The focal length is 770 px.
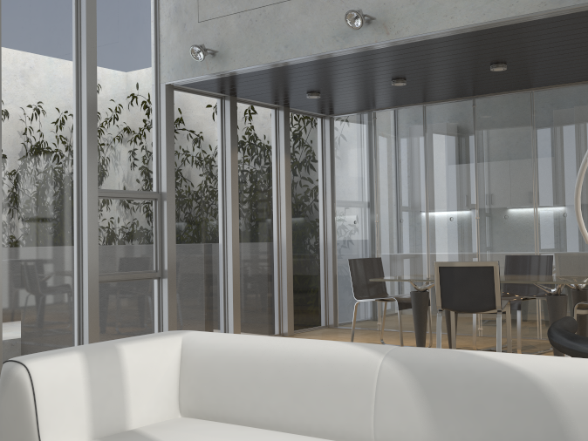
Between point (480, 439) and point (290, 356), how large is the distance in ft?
2.89

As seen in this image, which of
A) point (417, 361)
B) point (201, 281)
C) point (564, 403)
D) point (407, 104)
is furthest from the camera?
point (407, 104)

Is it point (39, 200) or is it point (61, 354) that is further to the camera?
point (39, 200)

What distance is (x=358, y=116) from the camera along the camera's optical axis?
31.4 ft

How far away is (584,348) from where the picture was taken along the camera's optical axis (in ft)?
10.1

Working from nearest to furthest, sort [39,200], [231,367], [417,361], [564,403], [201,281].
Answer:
[564,403], [417,361], [231,367], [39,200], [201,281]

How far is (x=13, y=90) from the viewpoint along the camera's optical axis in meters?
6.55

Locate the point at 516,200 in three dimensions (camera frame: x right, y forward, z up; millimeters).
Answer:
(2429, 8281, 223)

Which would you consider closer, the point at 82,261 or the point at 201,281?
the point at 82,261

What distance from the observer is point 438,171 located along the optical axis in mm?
8887

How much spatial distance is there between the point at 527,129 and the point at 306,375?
595 cm

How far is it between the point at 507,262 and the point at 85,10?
4684 millimetres

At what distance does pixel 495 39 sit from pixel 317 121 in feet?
13.1

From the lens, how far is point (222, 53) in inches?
284

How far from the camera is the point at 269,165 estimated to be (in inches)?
357

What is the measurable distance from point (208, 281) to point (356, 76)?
266 cm

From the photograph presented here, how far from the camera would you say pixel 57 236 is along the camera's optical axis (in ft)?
22.4

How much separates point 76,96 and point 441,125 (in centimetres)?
407

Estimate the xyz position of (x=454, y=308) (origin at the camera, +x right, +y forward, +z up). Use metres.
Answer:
(1.33, 6.34, -0.73)

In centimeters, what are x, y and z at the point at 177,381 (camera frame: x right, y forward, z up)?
(-51, 348, -71)

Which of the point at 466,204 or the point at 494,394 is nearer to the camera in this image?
the point at 494,394

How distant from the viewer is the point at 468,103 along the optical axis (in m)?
8.61

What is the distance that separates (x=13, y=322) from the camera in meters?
6.51
